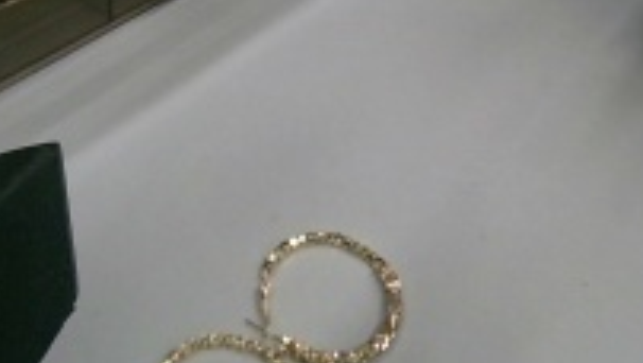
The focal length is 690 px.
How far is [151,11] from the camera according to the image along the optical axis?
27.1 cm

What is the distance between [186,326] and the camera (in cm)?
19.9

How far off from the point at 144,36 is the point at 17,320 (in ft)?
0.656

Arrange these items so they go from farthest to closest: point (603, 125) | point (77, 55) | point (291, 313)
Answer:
point (603, 125) > point (77, 55) > point (291, 313)

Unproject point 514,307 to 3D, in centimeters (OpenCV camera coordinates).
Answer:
(6.1, 3.9, 22.0)

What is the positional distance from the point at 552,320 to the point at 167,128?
0.141 m

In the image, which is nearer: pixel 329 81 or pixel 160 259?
pixel 160 259

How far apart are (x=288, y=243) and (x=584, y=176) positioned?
0.119m

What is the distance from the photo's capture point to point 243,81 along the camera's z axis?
0.845 ft

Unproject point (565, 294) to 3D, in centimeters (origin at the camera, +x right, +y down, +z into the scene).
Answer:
(7.9, 3.6, 22.6)

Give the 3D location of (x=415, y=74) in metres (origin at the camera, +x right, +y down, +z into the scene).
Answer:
(0.038, -0.043, 0.276)

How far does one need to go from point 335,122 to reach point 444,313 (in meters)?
0.080

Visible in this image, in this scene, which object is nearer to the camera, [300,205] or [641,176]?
[300,205]

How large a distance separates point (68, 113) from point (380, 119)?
110 millimetres

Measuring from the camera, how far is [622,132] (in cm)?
27.7

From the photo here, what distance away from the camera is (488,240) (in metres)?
0.234

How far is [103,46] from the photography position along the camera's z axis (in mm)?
256

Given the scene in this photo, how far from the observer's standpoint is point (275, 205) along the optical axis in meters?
0.227

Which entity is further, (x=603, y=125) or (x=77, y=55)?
(x=603, y=125)

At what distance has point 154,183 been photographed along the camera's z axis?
0.225 metres

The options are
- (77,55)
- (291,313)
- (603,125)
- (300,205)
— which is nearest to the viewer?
(291,313)

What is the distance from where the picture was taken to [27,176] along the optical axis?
0.079 metres

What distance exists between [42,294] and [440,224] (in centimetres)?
16.8
